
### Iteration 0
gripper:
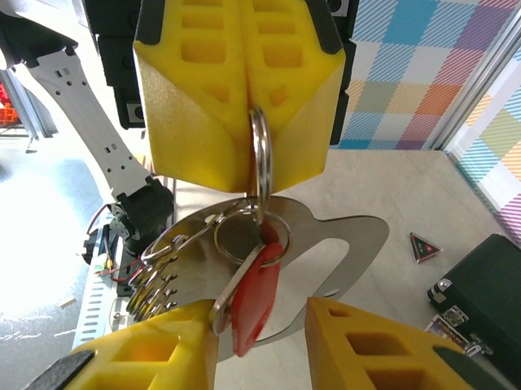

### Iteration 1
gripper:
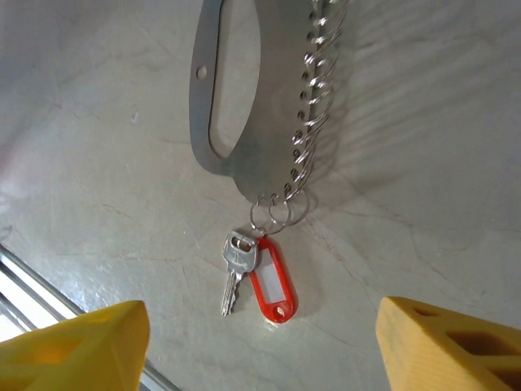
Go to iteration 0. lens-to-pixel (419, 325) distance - 53 centimeters
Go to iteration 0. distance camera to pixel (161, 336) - 7 centimeters
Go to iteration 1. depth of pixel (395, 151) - 15 centimeters
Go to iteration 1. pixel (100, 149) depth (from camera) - 24 centimeters
